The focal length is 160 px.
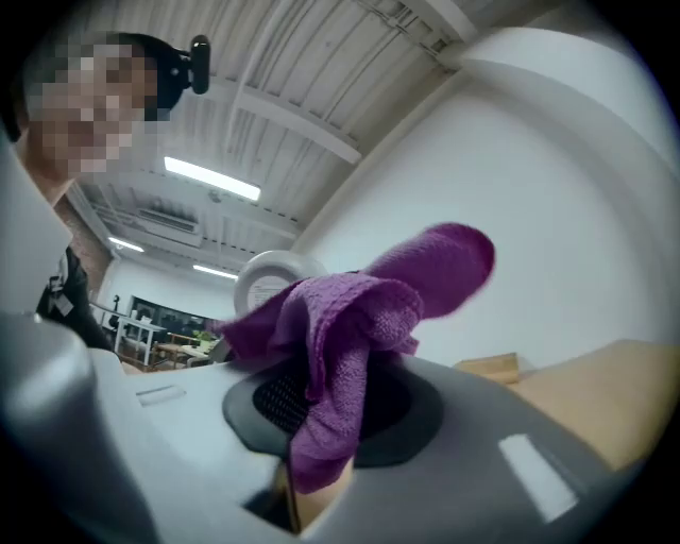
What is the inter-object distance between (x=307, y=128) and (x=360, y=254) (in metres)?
1.269

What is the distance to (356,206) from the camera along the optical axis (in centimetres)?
155.4

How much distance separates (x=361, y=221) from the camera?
142.6 centimetres

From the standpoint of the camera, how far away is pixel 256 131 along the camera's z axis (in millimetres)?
1364

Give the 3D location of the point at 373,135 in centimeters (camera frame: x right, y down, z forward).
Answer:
(35.4, -135.1, 136.5)

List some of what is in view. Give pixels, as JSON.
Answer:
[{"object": "cloth", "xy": [356, 329]}]

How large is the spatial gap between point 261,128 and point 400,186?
1619 mm

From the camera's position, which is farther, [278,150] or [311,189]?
[311,189]

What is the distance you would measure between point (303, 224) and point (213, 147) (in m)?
1.790

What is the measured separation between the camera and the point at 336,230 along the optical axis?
180.3 cm

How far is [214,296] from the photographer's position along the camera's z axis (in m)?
3.452

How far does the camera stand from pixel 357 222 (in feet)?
4.865

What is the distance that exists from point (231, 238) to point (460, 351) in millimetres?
3971

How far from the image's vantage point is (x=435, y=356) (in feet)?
2.106

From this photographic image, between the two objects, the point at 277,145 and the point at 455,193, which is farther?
the point at 277,145

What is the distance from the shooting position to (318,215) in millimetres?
2092

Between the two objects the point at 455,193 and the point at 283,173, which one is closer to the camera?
the point at 455,193

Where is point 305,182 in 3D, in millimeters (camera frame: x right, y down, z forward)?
(-460, -1164, 2038)
